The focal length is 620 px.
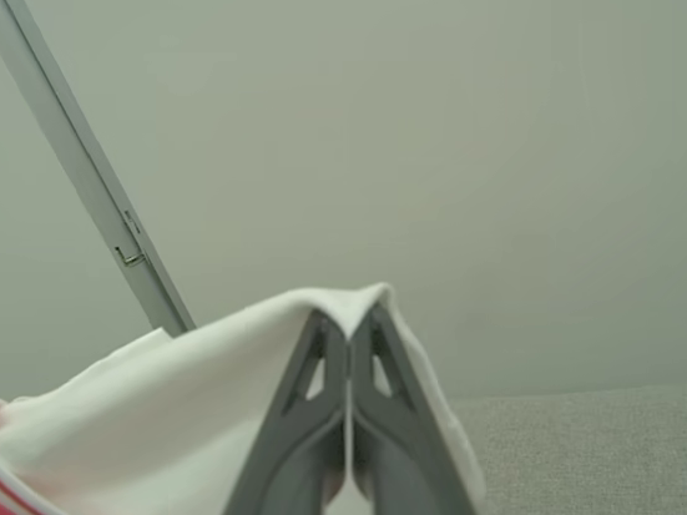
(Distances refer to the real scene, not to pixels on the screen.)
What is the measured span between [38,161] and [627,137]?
2.289ft

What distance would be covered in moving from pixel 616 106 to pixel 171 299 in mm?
602

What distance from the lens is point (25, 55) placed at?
28.01 inches

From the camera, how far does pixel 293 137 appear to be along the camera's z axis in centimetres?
68.1

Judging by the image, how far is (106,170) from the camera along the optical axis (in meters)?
0.773

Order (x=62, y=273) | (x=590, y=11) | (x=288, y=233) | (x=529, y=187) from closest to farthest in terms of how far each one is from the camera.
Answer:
(x=590, y=11), (x=529, y=187), (x=288, y=233), (x=62, y=273)

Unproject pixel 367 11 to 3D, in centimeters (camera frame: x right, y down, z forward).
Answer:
(2.4, -23.5, 59.3)

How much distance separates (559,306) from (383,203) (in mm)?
225

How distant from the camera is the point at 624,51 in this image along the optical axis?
550mm

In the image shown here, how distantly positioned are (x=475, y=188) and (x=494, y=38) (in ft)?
0.500

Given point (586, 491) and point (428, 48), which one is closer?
point (586, 491)

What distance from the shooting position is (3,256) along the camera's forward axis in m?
0.902

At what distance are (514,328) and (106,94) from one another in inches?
21.61

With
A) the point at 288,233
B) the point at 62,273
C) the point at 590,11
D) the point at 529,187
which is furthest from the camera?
the point at 62,273

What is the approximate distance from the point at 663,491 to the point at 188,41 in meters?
0.588

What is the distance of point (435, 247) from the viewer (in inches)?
27.50

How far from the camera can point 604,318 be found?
2.233 feet

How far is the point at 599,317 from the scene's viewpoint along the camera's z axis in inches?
26.87

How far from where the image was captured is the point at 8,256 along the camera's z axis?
89.9cm

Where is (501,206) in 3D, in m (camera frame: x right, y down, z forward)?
(0.167, -0.053, 0.652)

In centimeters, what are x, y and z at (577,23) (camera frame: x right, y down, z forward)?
(20.7, -20.6, 54.8)

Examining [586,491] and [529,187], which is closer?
[586,491]

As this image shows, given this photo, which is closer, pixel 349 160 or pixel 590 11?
pixel 590 11
